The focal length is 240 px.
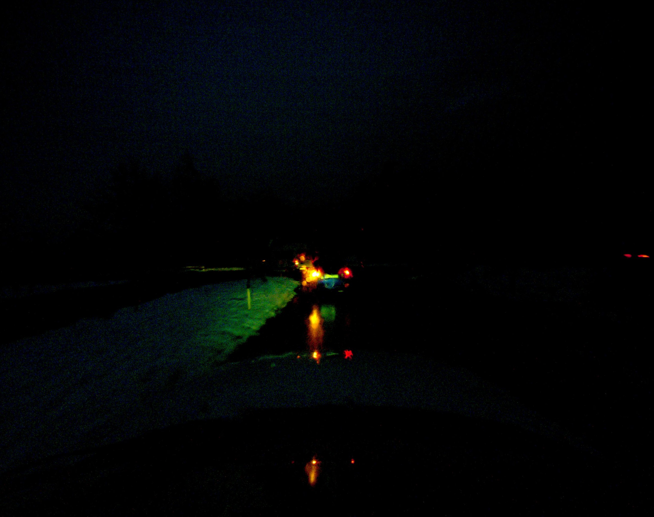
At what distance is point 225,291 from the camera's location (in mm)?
9389

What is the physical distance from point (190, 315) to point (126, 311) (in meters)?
2.08

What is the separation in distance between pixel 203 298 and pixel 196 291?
2277mm

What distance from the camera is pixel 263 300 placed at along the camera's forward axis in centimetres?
790

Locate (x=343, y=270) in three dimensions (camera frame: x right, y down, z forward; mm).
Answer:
(460, 536, 9648)

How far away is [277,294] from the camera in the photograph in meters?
9.17

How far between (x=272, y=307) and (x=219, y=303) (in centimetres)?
165

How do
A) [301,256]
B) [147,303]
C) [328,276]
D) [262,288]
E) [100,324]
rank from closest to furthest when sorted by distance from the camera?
[100,324], [147,303], [328,276], [262,288], [301,256]

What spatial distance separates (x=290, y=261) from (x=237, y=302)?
12503mm

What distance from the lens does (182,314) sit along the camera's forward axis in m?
5.88

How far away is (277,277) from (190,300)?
9.29 metres

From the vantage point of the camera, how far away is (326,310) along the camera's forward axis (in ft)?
31.0

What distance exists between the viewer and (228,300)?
25.4ft

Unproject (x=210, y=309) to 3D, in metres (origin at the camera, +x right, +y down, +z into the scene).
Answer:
(-3.16, 1.34, 6.35)

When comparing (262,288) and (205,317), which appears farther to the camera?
(262,288)

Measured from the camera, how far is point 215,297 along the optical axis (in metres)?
8.01

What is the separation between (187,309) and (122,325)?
1617 millimetres

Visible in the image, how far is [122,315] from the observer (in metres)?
5.75

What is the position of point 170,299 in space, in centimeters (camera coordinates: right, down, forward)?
(-529, 137, 805)

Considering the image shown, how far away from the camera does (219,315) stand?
578 centimetres

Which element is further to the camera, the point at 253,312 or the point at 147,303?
the point at 147,303

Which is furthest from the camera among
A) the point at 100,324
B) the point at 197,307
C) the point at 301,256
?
the point at 301,256

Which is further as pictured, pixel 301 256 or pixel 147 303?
pixel 301 256
